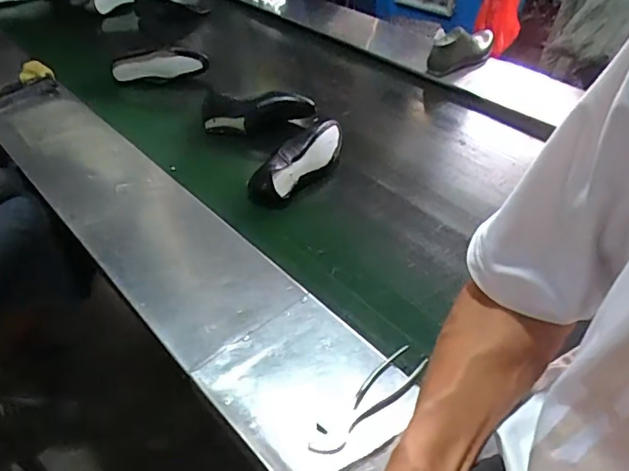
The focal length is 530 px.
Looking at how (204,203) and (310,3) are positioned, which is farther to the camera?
(310,3)

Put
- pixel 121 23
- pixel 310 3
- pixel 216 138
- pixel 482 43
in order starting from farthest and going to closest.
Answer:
pixel 310 3, pixel 121 23, pixel 482 43, pixel 216 138

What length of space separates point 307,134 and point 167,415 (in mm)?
774

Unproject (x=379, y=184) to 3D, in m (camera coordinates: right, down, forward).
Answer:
(0.137, -0.106, 1.107)

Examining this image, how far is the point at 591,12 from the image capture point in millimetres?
1586

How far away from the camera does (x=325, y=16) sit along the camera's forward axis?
86.34 inches

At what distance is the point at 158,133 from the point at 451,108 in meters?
0.72

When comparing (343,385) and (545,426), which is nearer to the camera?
(545,426)

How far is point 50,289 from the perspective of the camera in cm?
108.1

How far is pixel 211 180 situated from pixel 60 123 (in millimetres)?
401

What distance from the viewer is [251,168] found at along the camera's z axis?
1306mm

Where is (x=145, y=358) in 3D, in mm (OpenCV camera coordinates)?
(-395, 288, 1225)

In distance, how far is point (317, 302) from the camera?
819 millimetres

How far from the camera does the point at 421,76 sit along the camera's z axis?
1416 millimetres

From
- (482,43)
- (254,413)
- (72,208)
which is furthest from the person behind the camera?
(482,43)

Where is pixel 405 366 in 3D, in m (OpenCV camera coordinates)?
(0.127, 0.183, 0.735)

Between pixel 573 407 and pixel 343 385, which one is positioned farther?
pixel 343 385

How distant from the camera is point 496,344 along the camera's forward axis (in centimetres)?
39.4

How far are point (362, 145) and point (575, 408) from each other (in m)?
0.95

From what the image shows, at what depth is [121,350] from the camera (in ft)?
3.95

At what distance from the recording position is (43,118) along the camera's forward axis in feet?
4.26

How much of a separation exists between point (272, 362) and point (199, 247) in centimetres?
27.0

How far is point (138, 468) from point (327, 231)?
31.73 inches
